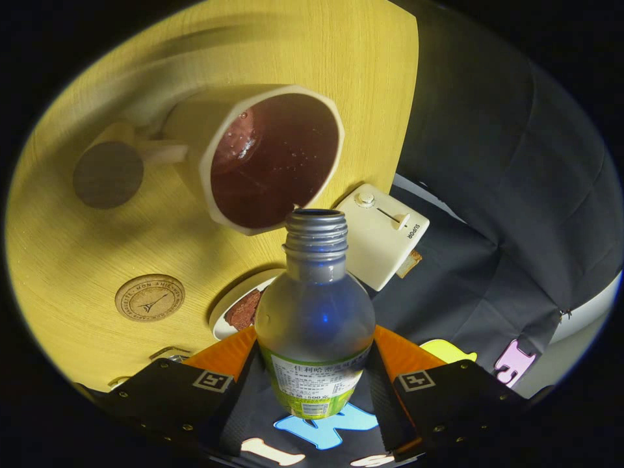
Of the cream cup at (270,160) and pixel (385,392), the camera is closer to pixel (385,392).
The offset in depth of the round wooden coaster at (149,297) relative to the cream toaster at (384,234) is -6.2 inches.
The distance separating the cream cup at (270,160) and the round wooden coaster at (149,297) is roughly 8.4 inches.
